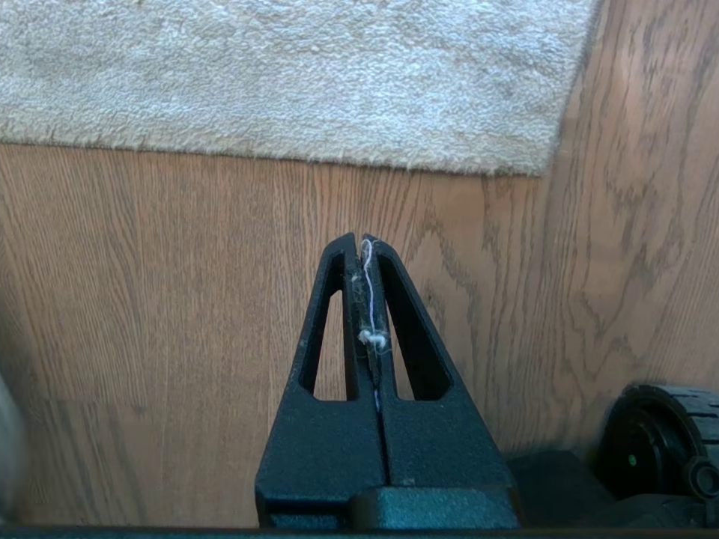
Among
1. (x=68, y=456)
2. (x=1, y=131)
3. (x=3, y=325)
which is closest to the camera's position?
(x=1, y=131)

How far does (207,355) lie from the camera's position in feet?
1.608

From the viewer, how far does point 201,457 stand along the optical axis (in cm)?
54.3

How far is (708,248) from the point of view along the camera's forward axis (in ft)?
1.534

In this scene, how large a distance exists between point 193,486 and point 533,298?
0.443 metres

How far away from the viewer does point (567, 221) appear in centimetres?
45.3

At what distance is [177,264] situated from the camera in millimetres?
449

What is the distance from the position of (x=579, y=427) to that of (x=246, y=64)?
0.500 metres

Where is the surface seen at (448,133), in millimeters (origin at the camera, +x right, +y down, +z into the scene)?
(69, -108, 393)

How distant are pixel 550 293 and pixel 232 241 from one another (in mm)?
307

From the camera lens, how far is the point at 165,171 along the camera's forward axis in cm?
41.4

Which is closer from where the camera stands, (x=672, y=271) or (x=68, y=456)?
(x=672, y=271)

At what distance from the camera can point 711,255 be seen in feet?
1.543

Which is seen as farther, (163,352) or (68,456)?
(68,456)

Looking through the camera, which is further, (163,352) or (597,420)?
(597,420)

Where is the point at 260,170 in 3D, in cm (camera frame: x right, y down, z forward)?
(-8.8, -8.7, 41.9)

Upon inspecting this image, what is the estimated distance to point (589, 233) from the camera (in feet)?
1.500

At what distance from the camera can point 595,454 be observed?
561 millimetres

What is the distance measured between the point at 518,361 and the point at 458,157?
9.07 inches

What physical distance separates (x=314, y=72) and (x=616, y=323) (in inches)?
14.67

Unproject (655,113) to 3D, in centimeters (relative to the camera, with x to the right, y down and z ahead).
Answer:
(24.1, -12.8, 41.8)

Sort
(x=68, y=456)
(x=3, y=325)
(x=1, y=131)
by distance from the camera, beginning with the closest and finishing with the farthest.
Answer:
1. (x=1, y=131)
2. (x=3, y=325)
3. (x=68, y=456)

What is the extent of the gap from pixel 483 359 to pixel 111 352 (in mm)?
387
